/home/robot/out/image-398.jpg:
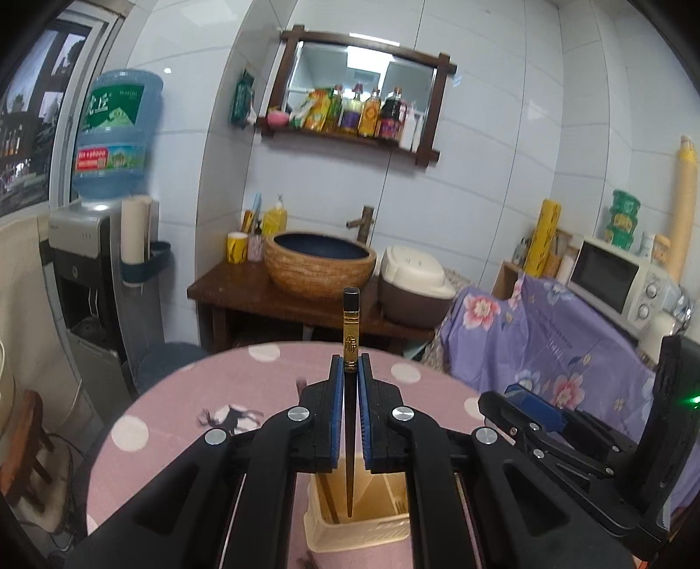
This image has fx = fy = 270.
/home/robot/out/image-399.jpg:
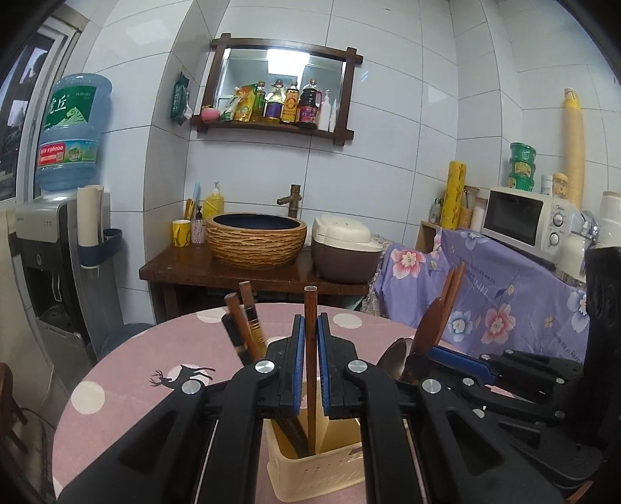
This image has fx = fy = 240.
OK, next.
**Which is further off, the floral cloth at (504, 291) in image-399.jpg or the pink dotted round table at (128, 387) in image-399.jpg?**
the floral cloth

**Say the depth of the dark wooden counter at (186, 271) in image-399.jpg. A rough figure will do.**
694 millimetres

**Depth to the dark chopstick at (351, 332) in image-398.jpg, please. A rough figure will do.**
108 millimetres

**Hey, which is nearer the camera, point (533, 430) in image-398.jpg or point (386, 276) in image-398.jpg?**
point (533, 430) in image-398.jpg

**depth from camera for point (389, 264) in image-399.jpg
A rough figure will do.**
825 millimetres

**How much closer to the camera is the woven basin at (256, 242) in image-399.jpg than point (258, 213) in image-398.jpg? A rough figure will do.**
357 millimetres

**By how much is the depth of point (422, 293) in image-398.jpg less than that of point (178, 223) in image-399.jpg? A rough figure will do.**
172 millimetres

